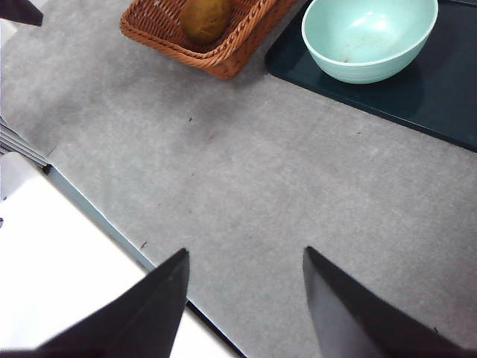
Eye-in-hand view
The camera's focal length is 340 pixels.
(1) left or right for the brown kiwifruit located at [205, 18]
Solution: The answer is left.
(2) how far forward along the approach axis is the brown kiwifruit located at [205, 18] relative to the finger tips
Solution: 35.3 cm or so.
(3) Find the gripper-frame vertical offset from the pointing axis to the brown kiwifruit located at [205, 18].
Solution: You'd move 10.5 cm up.
